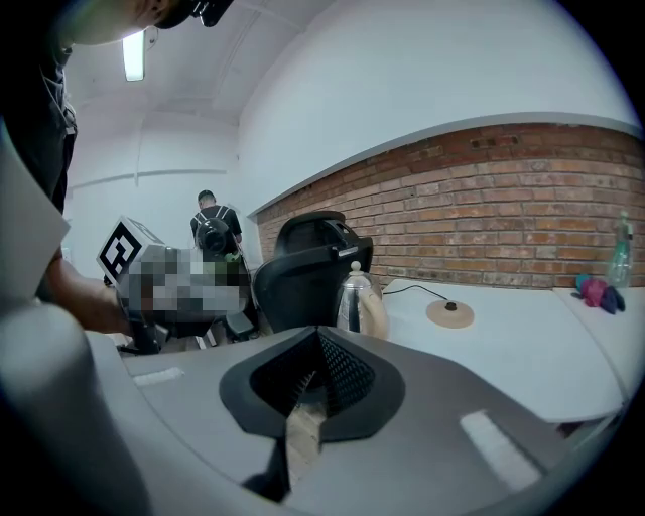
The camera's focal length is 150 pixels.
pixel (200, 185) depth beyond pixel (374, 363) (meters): 1.645
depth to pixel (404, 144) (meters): 0.601
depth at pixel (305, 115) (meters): 0.908
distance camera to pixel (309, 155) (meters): 0.953
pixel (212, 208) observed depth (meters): 1.254
